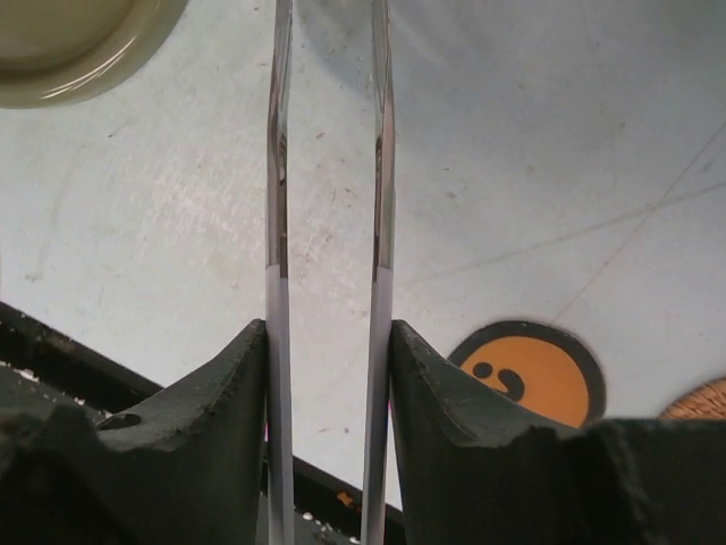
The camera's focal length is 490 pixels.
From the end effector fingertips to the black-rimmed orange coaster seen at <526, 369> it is 0.13 m.
